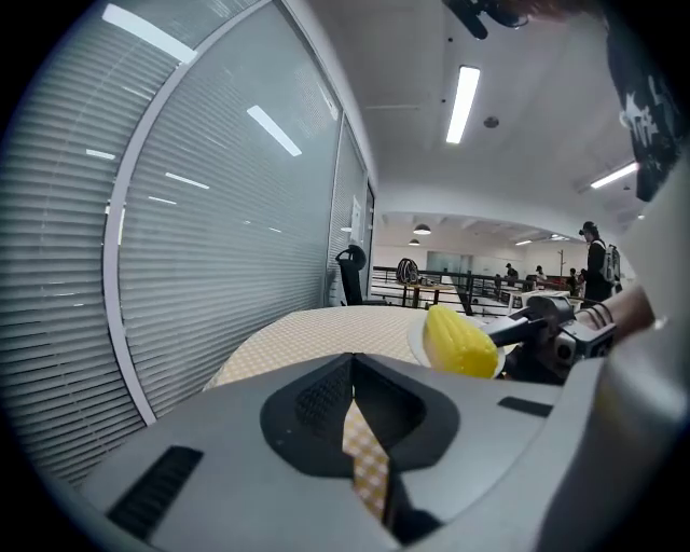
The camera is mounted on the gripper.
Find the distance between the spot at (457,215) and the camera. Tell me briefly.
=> Looks like 270.6cm.
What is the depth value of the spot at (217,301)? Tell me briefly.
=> Roughly 42.8cm.
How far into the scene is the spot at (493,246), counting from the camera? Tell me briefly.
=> I'd estimate 456.5cm.
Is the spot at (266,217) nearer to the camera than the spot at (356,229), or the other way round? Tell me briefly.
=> the spot at (266,217)
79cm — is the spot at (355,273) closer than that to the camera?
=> Nope
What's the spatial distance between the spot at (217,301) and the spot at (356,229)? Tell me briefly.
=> About 162.2cm.
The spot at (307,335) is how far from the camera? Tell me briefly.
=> Depth: 48.2cm.
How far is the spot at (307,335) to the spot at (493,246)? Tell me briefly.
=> Straight line: 680.2cm.
